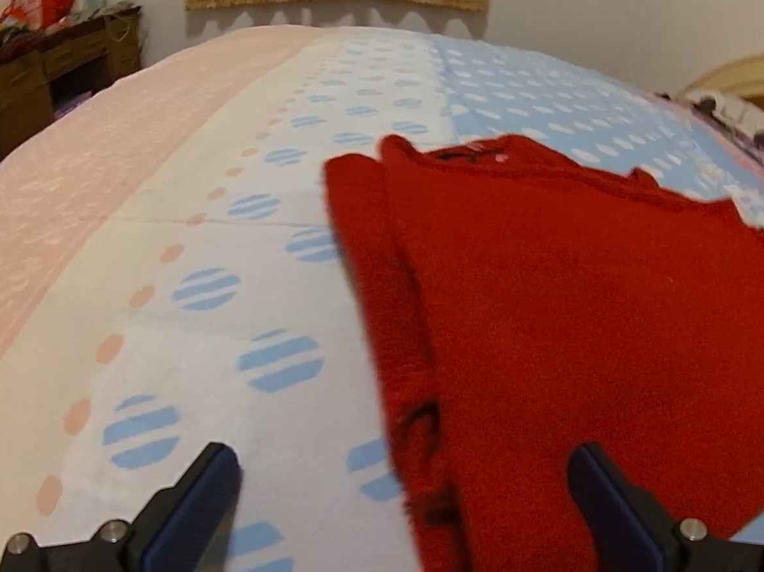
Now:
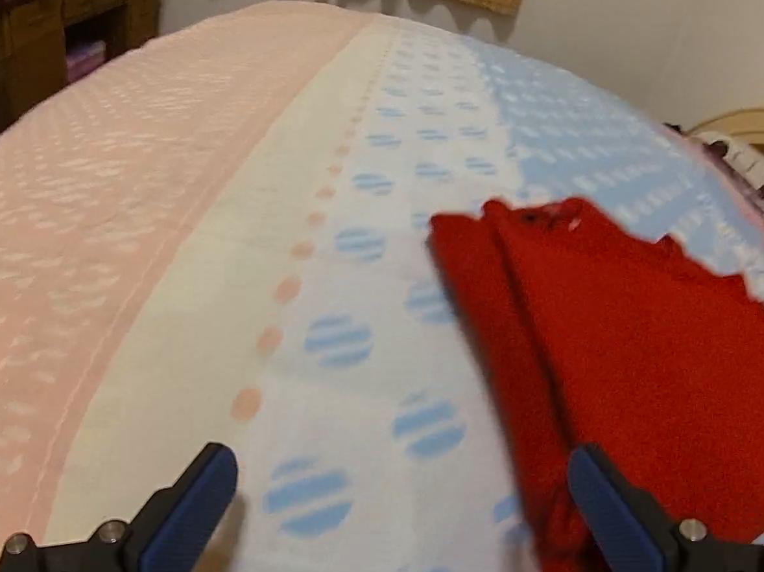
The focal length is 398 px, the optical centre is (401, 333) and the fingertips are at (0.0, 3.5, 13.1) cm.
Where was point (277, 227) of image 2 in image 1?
[179, 204]
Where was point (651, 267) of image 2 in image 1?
[607, 192]
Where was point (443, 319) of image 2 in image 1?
[323, 259]
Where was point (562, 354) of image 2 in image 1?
[444, 274]
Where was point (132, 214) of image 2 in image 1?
[64, 215]
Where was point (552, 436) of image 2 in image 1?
[414, 360]
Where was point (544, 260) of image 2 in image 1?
[449, 187]
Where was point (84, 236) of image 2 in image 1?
[24, 238]
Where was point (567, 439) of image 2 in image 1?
[431, 362]
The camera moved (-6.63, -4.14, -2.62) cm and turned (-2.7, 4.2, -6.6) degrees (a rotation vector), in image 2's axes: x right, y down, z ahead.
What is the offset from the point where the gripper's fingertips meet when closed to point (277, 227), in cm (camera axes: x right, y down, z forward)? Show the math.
Same point in image 1: (179, 204)
Lens distortion: too large to triangulate
Depth: about 21.4 cm
Right of the camera: about -7.1 cm
Down from the camera: about -6.1 cm
Offset = (right, down, depth) - fingertips = (-7.1, -6.1, 21.4) - (0.0, 3.5, 13.1) = (-7.1, -9.6, 8.3) cm
Would closing now pinch that exact spot? no
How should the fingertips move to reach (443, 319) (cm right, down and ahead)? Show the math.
Same point in image 1: (323, 259)
Lens distortion: small
With the camera's turn undone = (323, 259) rotated by (2.7, -4.2, 6.6) degrees = (302, 228)
Parallax in x = 302 - 443 = -141 px
Pixels from centre = 302 - 401 = -99 px
Depth = (focal length * move right - pixels from centre * move ahead) / parallax = (398 * (-6.63) - (-99) * (-2.62)) / (-141) = (-2638.74 - 259.38) / (-141) = -2898.12 / (-141) = 20.6 cm
Right of the camera = (x - centre x) * depth / focal length = (443 - 401) * 20.6 / 398 = 2.2 cm
Down from the camera = (y - centre y) * depth / focal length = (319 - 333) * 20.6 / 398 = -0.7 cm
Offset = (right, down, depth) - fingertips = (2.2, -0.7, 20.6) - (0.0, 3.5, 13.1) = (2.2, -4.2, 7.5) cm
Would closing now pinch that exact spot? no
